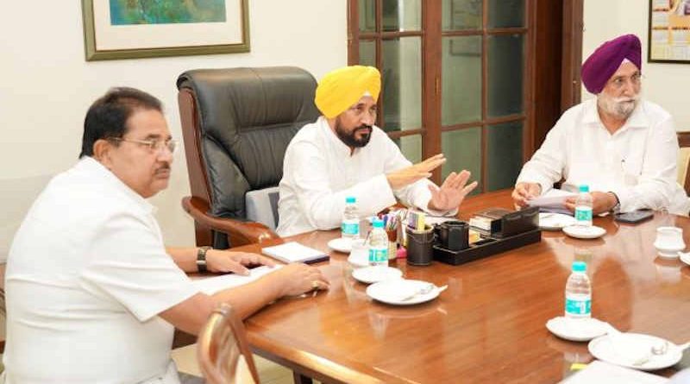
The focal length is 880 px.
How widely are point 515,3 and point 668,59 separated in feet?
3.16

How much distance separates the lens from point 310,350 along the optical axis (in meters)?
1.79

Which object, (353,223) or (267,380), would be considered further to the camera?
(267,380)

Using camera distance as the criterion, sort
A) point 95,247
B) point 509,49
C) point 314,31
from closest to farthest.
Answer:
point 95,247
point 314,31
point 509,49

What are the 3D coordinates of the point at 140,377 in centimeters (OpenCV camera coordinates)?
(-45, 41, 192)

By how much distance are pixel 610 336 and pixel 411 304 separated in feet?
1.50

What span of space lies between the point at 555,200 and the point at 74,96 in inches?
74.9

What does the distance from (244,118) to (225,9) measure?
76 cm

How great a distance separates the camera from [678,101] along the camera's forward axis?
484 centimetres

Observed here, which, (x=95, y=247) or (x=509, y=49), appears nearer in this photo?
(x=95, y=247)

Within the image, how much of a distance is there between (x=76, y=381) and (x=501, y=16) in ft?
12.9

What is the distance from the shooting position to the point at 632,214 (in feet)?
9.56

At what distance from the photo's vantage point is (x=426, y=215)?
2904 mm

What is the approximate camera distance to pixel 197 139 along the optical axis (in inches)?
129

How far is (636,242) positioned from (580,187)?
1.96 feet

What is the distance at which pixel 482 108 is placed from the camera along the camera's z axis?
5.23 meters

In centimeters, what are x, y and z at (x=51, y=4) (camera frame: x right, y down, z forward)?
(-113, -72, 336)

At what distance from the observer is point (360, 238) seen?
2553 mm

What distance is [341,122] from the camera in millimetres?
3121

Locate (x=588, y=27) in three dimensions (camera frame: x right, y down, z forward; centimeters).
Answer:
(146, -98, 523)

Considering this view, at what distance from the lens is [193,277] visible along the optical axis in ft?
7.57

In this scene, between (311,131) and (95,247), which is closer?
(95,247)

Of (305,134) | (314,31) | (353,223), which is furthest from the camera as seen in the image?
(314,31)
